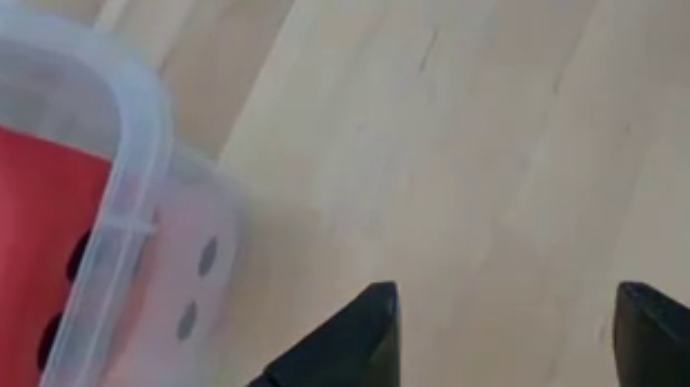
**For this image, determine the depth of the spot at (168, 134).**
I'd estimate 20.7 centimetres.

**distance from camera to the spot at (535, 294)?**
Looks like 32.4 centimetres.

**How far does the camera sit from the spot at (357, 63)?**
Depth: 35.7 centimetres.

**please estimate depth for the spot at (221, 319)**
35.0 centimetres or so.

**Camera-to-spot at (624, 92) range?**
I'd say 33.1 centimetres.

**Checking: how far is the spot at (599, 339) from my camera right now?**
Estimated at 31.5 centimetres.

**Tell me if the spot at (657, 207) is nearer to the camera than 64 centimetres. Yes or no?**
Yes.

